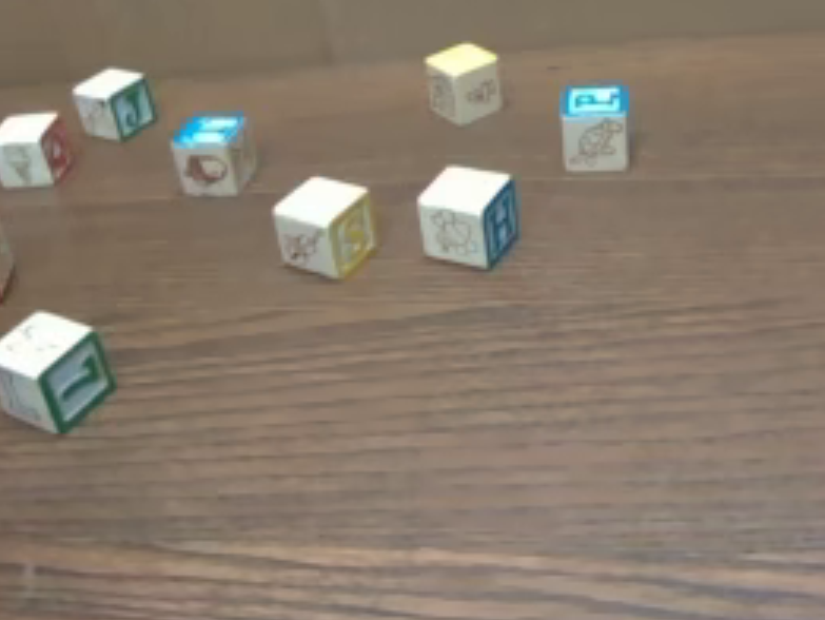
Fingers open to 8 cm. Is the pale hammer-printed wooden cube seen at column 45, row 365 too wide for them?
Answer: No
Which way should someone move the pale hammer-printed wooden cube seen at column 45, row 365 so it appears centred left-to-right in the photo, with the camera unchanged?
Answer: Right
